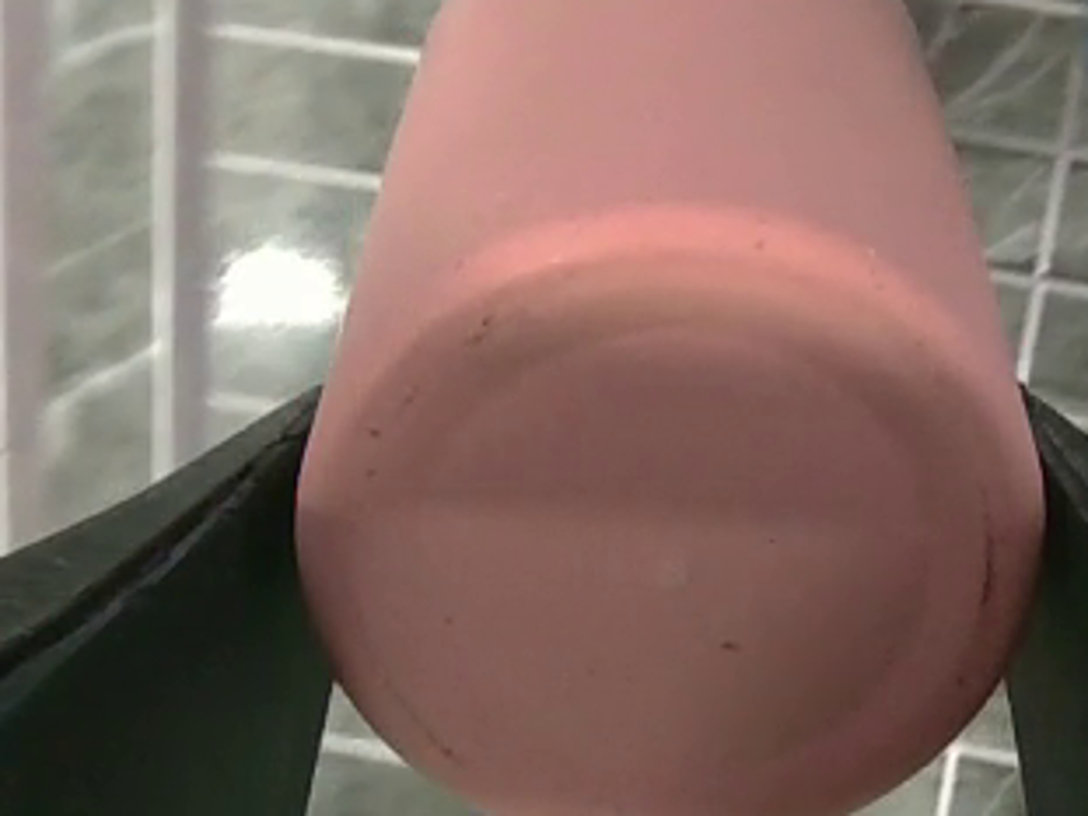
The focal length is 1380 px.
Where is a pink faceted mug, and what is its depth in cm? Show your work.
Location: (673, 492)
Edges: (359, 277), (1037, 466)
Span in the image = √((1037 - 359)² + (466 - 277)²) = 704 px
Actual span ≈ 5.9 cm
Distance from the camera = focal length × actual span / span in the image = 1380 × 5.9 / 704 = 11.6 cm
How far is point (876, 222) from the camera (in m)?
0.112
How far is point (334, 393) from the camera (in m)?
0.114
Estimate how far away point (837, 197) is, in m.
0.112
